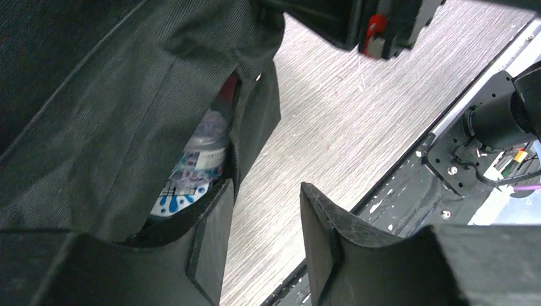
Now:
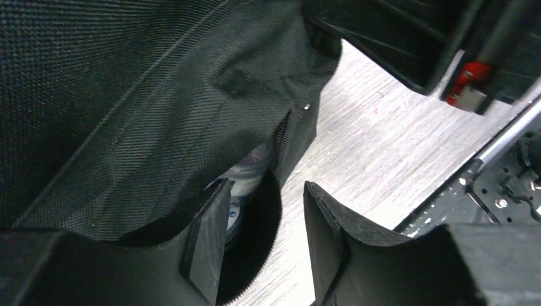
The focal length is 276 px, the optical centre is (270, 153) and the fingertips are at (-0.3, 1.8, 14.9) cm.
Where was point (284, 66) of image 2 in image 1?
[233, 39]
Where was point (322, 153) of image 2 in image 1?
[288, 136]
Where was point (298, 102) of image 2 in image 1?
[250, 72]
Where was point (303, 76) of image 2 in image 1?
[252, 49]
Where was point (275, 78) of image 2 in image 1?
[225, 49]
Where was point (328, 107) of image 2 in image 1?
[291, 92]
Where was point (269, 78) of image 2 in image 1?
[219, 49]
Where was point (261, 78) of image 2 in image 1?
[211, 47]
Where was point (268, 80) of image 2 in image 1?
[219, 50]
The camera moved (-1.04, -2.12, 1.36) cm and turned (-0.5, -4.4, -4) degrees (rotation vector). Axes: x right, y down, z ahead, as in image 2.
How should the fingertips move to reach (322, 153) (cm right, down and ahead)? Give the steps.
Match in image 1: (288, 136)
Lens distortion: small
Corrected for the turn = (288, 136) rotated by (0.5, 4.4, 4) degrees = (311, 135)
Parallax in y = 135 − 153 = -18 px
Pixels from centre = 135 − 153 = -18 px
Depth = (focal length × move down − pixels from centre × move ahead) ÷ parallax = (276 × (-2.12) − (-18) × 1.36) ÷ (-18) = (-585.12 − (-24.48)) ÷ (-18) = -560.64 ÷ (-18) = 31.1 cm
Right of the camera = (x − centre x) × depth ÷ focal length = (322 − 270) × 31.1 ÷ 276 = 5.9 cm
Down from the camera = (y − centre y) × depth ÷ focal length = (153 − 153) × 31.1 ÷ 276 = 0.0 cm
Offset = (right, down, depth) − fingertips = (5.9, 0.0, 31.1) − (-0.3, 1.8, 14.9) = (6.2, -1.8, 16.2) cm
Would the fingertips close on that exact spot? no
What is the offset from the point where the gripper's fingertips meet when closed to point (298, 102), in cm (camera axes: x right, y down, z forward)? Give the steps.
Match in image 1: (250, 72)
Lens distortion: small
Corrected for the turn = (250, 72) rotated by (0.5, 4.4, 4) degrees = (277, 69)
Parallax in y = 69 − 102 = -33 px
Pixels from centre = 69 − 153 = -84 px
Depth = (focal length × move down − pixels from centre × move ahead) ÷ parallax = (276 × (-2.12) − (-84) × 1.36) ÷ (-33) = (-585.12 − (-114.24)) ÷ (-33) = -470.88 ÷ (-33) = 14.3 cm
Right of the camera = (x − centre x) × depth ÷ focal length = (298 − 270) × 14.3 ÷ 276 = 1.5 cm
Down from the camera = (y − centre y) × depth ÷ focal length = (102 − 153) × 14.3 ÷ 276 = -2.6 cm
Offset = (right, down, depth) − fingertips = (1.5, -2.6, 14.3) − (-0.3, 1.8, 14.9) = (1.8, -4.4, -0.6) cm
Would the fingertips close on that exact spot? no
